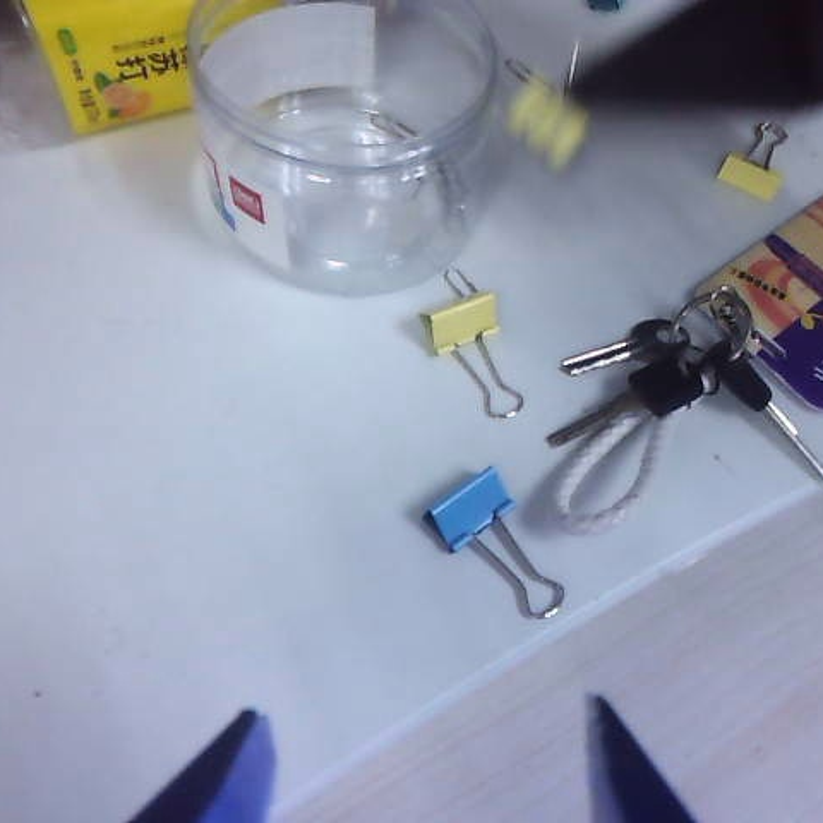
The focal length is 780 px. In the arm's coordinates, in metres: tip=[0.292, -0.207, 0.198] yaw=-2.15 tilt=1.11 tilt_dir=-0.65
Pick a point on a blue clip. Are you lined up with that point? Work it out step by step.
Blue clip: at (479, 504)
Where the gripper would land if lowered vertically: below the picture
Offset right in the picture ≈ 0.017 m
Offset up in the picture ≈ 0.090 m
Picture right, in the arm's axes = (cos(yaw), sin(yaw)) = (cos(-2.15), sin(-2.15)) = (-0.547, -0.837)
Picture up, in the arm's axes = (-sin(yaw), cos(yaw)) = (0.837, -0.547)
Move = offset right · picture right + offset up · picture up = 0.017 · (-0.547, -0.837) + 0.090 · (0.837, -0.547) = (0.066, -0.063) m
New position = tip + move = (0.292, -0.207) + (0.066, -0.063) = (0.358, -0.270) m
Distance to move = √(0.066² + (-0.063)²) = 0.091 m
Lined up (within 0.02 m)? 0.091 ≥ 0.02, so no
